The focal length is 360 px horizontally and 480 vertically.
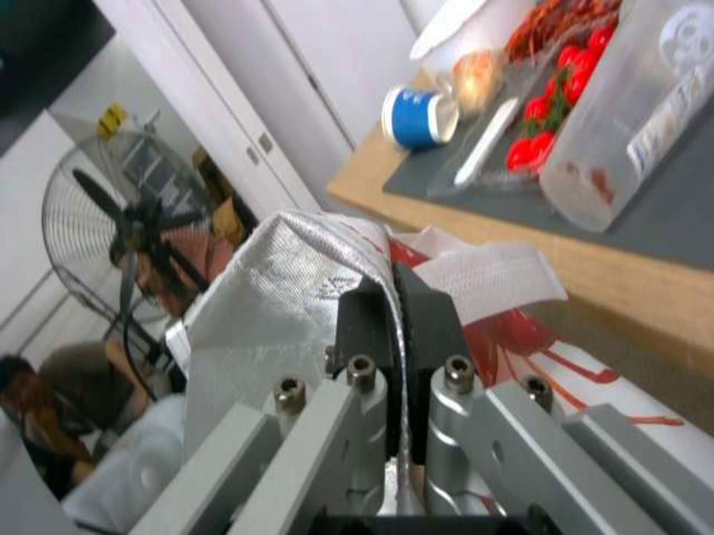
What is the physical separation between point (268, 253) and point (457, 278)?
0.087 m

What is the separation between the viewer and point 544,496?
6.5 cm

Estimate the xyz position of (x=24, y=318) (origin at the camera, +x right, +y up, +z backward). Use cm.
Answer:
(-238.5, -25.8, -255.5)

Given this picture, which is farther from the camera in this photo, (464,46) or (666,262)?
(464,46)

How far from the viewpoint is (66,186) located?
3.726ft

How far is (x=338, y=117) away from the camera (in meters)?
1.330

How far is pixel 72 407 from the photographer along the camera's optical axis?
72.38 inches

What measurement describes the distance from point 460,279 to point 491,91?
1.394ft

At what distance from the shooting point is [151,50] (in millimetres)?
1102

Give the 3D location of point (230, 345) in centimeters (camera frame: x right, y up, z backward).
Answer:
(-6.3, -2.8, -17.9)

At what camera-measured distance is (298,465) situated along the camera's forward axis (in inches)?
2.59

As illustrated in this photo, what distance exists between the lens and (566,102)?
0.361m

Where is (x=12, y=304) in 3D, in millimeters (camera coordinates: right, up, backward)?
(-2454, -180, -2535)

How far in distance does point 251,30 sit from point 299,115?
253 mm

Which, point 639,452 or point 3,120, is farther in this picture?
point 3,120

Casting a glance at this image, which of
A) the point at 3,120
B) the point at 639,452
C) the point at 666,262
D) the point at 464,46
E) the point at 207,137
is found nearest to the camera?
the point at 639,452

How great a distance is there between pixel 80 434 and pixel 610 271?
2.380 metres

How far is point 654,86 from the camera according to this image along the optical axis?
238 mm

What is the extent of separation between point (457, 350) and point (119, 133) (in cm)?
403.1

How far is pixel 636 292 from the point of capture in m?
0.234

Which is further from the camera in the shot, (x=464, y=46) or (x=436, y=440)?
(x=464, y=46)

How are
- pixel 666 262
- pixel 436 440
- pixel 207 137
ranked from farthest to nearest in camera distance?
pixel 207 137, pixel 666 262, pixel 436 440

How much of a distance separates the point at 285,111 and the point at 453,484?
1311 millimetres
